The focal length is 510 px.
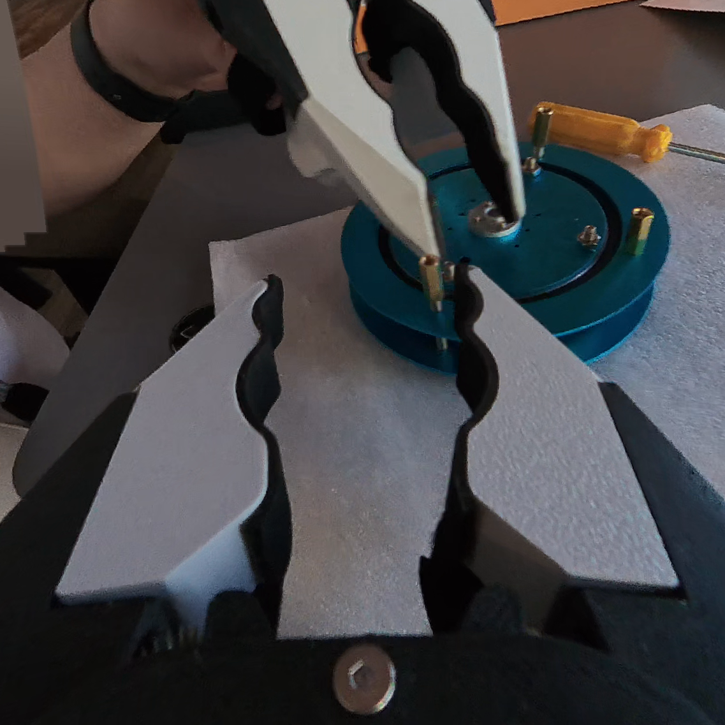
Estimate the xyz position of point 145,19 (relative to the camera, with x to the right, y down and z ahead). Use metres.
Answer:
(-0.092, -0.147, 0.210)

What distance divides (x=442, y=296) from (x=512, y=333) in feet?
0.21

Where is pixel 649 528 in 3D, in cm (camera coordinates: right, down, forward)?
(3.9, 2.2, 7.0)

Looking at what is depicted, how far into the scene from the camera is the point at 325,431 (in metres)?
0.18

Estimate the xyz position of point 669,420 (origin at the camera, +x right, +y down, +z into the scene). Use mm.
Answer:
(94, 17, 156)

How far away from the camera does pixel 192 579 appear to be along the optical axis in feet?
0.22

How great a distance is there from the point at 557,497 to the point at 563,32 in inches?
16.64

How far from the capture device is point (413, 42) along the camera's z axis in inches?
6.69

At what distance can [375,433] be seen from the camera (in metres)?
0.17

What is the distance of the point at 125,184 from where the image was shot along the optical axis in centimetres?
46.2

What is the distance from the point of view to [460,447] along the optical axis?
82mm

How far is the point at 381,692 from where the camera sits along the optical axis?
0.05m

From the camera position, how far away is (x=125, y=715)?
0.05 m

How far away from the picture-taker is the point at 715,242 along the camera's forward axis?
0.648ft
